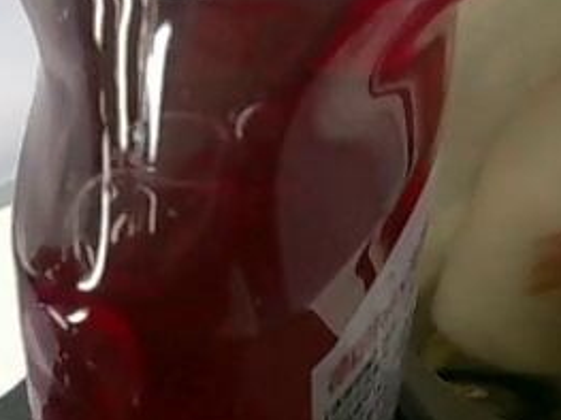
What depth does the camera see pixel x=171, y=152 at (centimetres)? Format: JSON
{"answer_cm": 6.6}
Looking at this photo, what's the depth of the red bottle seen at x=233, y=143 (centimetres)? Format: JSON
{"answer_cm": 6.6}
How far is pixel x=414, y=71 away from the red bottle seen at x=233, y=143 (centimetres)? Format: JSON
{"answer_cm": 1.8}
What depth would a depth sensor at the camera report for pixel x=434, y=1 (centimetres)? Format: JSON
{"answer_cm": 6.9}
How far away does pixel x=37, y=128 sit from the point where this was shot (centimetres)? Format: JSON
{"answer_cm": 7.3}
